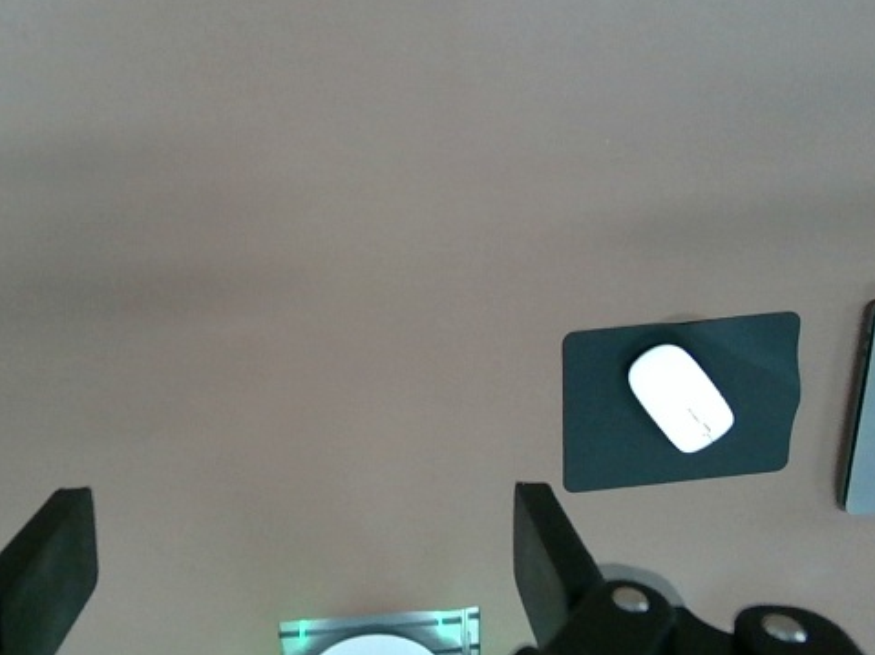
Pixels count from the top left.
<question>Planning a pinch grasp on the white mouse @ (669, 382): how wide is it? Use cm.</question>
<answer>About 5.6 cm</answer>
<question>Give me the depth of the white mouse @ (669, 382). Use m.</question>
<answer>About 0.589 m</answer>
